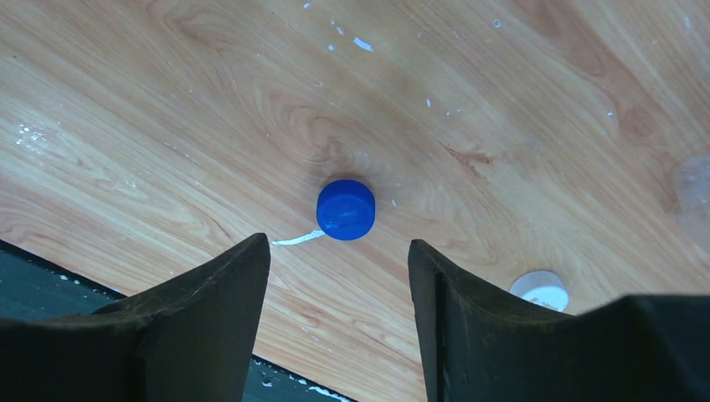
From the image, the width of the blue cap at (346, 198) is estimated at 0.028 meters.
The z-distance from the camera to the white cap at (538, 288) is 0.202 meters.
